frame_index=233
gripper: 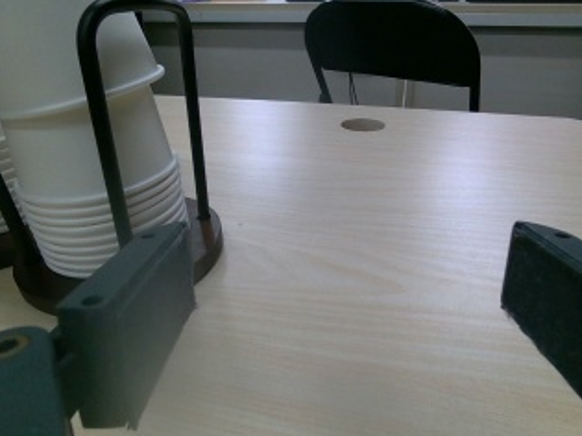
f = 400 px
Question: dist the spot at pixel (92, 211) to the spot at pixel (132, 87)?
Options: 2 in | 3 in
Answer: 2 in

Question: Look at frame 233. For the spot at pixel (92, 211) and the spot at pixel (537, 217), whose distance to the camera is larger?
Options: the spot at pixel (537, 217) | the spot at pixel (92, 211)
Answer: the spot at pixel (537, 217)

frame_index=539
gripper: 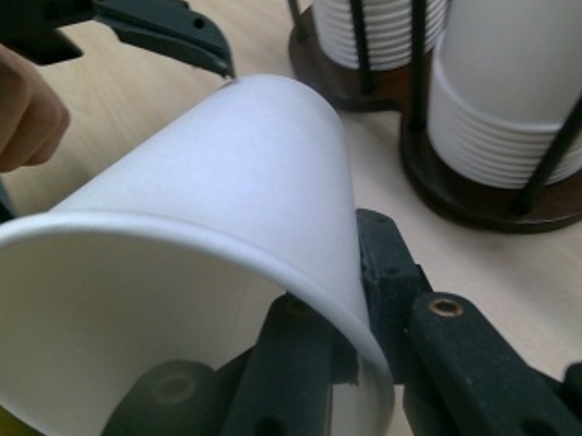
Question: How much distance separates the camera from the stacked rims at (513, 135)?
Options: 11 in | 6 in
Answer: 6 in

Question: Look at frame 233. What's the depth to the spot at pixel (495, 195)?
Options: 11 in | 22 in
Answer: 11 in

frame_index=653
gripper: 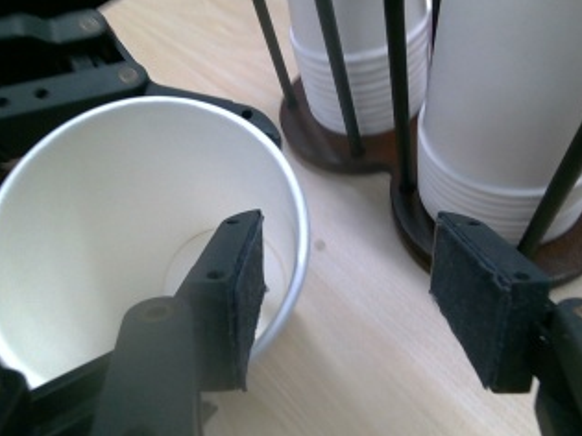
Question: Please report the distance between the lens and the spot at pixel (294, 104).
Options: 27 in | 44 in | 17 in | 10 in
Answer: 10 in

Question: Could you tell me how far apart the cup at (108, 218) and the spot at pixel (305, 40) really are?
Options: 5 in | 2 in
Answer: 5 in

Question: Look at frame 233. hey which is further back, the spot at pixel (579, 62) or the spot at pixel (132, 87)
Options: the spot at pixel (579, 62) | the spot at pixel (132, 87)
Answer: the spot at pixel (579, 62)

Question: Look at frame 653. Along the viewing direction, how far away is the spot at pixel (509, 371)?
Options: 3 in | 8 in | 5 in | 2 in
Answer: 3 in

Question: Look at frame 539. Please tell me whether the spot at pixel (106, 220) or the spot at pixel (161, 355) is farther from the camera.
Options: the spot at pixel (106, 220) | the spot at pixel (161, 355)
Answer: the spot at pixel (161, 355)

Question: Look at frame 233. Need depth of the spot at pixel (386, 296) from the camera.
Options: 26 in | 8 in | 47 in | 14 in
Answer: 8 in

